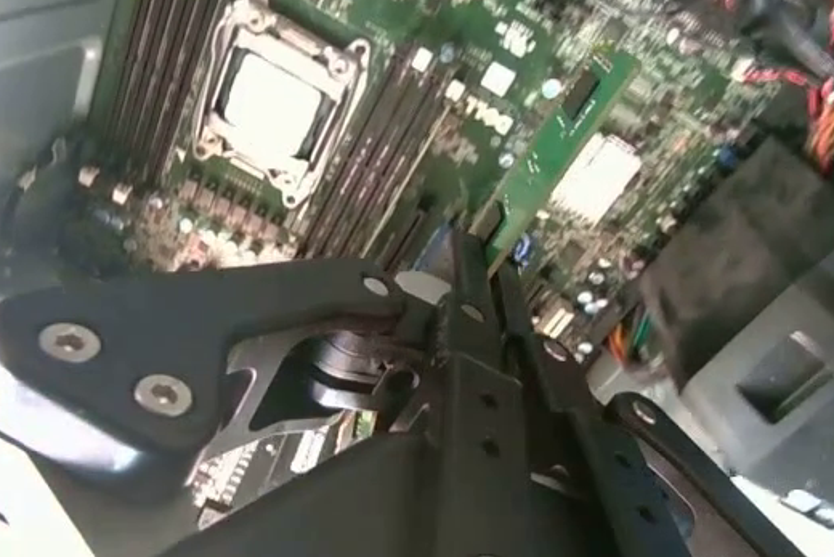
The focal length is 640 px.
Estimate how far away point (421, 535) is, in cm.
7.4
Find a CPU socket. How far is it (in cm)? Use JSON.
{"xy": [283, 92], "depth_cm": 32.6}
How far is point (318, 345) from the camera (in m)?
0.112
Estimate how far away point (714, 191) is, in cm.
31.0
